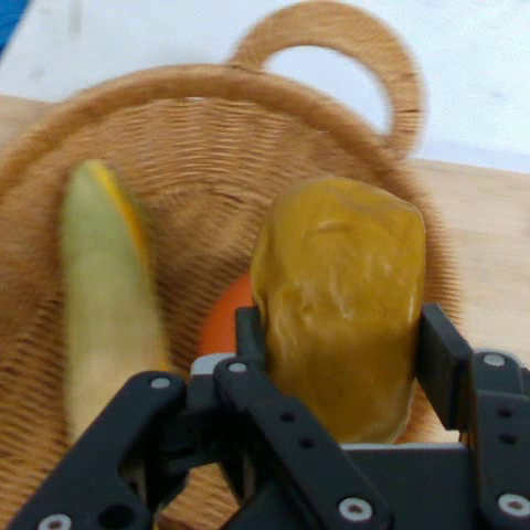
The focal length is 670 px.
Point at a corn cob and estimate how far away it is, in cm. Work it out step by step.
Location: (102, 299)
Edge pixels: (65, 302), (157, 299)
Apparent size = √((157 - 65)² + (302 - 299)²) = 92 px
Physical size ≈ 4.8 cm
Depth = focal length · physical size / apparent size = 670 · 4.8 / 92 = 35.0 cm
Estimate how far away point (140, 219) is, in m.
0.374
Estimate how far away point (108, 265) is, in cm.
34.8
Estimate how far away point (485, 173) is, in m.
0.454
